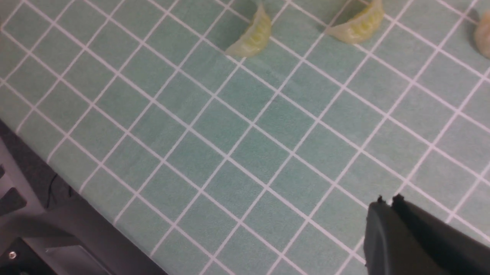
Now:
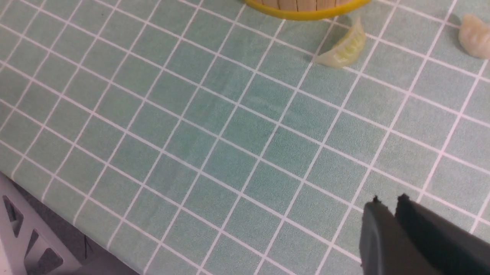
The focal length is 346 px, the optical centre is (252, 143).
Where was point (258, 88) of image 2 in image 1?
[263, 51]
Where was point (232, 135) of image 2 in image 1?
[228, 96]
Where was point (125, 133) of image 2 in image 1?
[116, 75]
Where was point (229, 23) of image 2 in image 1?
out of view
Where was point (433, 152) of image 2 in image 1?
[424, 144]
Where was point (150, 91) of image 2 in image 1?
[150, 34]
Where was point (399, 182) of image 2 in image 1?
[385, 168]
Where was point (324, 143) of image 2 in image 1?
[320, 119]
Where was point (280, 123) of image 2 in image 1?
[279, 91]
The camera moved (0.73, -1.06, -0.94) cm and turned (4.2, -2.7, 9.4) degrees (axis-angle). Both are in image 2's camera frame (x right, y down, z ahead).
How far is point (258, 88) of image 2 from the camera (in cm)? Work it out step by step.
Same point in image 1: (263, 51)
Lens distortion: small
With the camera's turn undone = (263, 51) rotated by (-4.2, 2.7, -9.4) degrees = (266, 76)
Shift in y = 76 - 88 = -12 px
Pixels from centre = 76 - 143 = -67 px
Depth = (focal length * move down - pixels from centre * move ahead) / shift = (346 * (-1.06) - (-67) * (-0.94)) / (-12) = (-366.76 - 62.98) / (-12) = -429.74 / (-12) = 35.8 cm
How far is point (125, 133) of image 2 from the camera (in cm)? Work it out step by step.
Same point in image 1: (116, 75)
Lens distortion: small
With the camera's turn undone = (116, 75) rotated by (-4.2, 2.7, -9.4) degrees = (129, 123)
Shift in y = 123 - 133 = -10 px
Pixels from centre = 123 - 143 = -20 px
Depth = (focal length * move down - pixels from centre * move ahead) / shift = (346 * (-1.06) - (-20) * (-0.94)) / (-10) = (-366.76 - 18.8) / (-10) = -385.56 / (-10) = 38.6 cm
